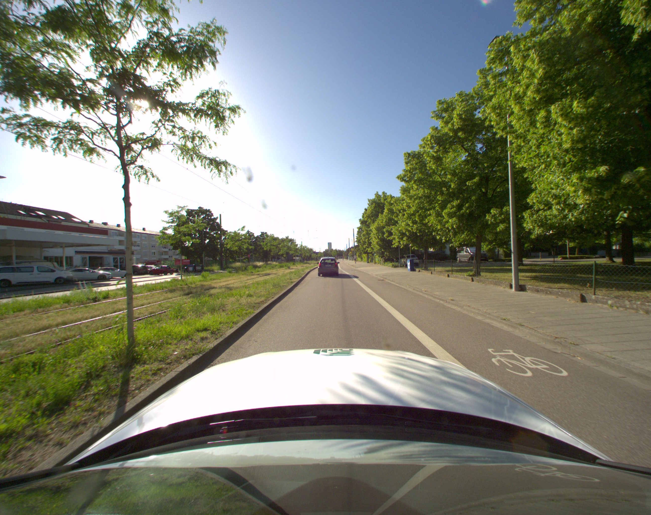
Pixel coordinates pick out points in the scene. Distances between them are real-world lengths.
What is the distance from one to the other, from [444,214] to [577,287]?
513 centimetres

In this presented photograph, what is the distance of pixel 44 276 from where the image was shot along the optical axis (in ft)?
76.6

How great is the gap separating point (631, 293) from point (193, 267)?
1955 inches

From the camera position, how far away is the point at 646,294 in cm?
563

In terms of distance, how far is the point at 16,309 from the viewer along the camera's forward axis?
27.3 feet

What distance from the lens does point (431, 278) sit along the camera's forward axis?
1389 centimetres

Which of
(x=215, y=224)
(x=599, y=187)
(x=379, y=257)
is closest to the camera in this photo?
(x=599, y=187)

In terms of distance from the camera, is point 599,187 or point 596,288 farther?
point 596,288

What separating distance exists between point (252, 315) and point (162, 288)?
39.5ft

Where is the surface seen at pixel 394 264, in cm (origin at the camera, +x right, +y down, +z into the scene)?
(775, 101, 2921)

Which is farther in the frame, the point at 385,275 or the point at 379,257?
the point at 379,257

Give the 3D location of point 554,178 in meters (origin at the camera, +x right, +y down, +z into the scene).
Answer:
(5.34, -1.82, 5.80)

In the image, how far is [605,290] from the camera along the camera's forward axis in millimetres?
6574

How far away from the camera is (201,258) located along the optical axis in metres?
45.6

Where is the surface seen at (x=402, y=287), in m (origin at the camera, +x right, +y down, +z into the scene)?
(3.54, 1.50, 11.95)

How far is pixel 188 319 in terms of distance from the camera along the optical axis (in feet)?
18.2

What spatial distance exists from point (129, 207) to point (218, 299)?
180 inches

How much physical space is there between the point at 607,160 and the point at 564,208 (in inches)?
108

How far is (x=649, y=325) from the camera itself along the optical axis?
4.28m

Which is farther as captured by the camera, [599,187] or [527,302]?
[527,302]

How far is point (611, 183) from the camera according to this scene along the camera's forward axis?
4.49 meters

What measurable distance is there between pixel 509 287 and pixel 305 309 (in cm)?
754

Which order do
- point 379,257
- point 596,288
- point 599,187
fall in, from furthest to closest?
point 379,257 > point 596,288 > point 599,187
